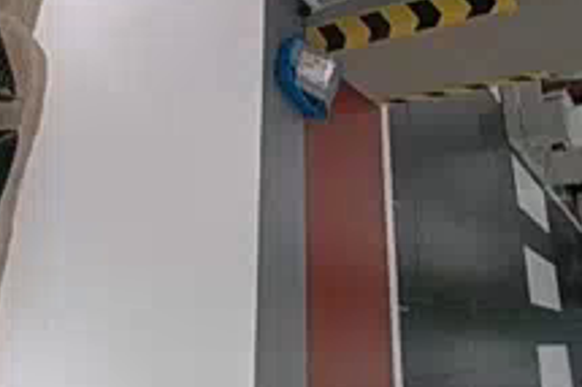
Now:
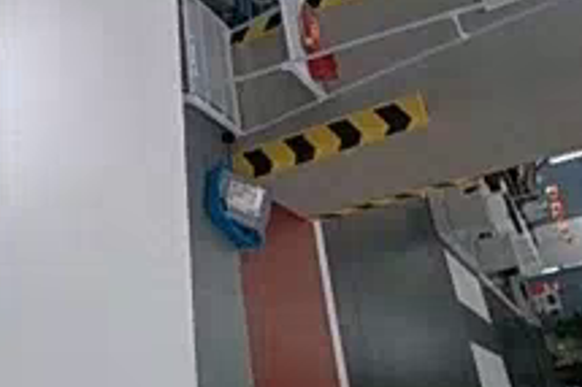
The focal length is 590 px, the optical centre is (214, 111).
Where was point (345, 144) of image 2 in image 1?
[422, 25]
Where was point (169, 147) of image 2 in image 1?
out of view
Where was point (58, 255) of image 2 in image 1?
out of view
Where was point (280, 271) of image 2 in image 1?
[342, 146]
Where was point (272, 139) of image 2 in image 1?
[348, 14]
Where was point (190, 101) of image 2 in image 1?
out of view
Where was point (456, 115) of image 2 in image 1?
[546, 0]
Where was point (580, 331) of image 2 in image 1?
out of view
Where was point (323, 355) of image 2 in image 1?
[375, 230]
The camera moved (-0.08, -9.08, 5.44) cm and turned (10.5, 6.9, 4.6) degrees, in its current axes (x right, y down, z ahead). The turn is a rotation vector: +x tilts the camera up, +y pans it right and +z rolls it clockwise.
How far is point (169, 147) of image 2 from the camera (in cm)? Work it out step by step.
Match in image 1: out of view, so can't triangulate
Depth by eye ≈ 49.3 cm
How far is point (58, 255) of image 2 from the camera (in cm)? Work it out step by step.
Match in image 1: out of view, so can't triangulate
Depth by eye ≈ 34.8 cm
